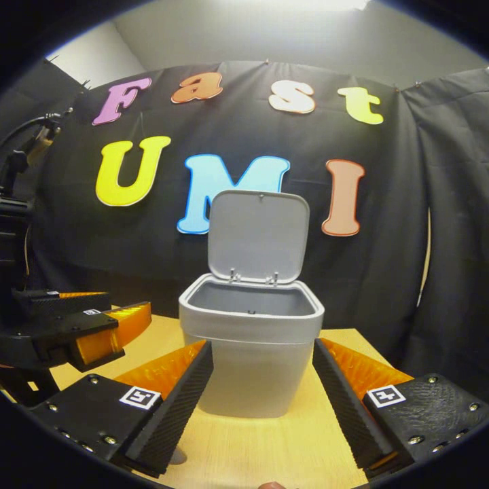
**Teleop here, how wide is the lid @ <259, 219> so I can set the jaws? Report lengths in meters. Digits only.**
0.195

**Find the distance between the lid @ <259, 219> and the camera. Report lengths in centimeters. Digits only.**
41.5

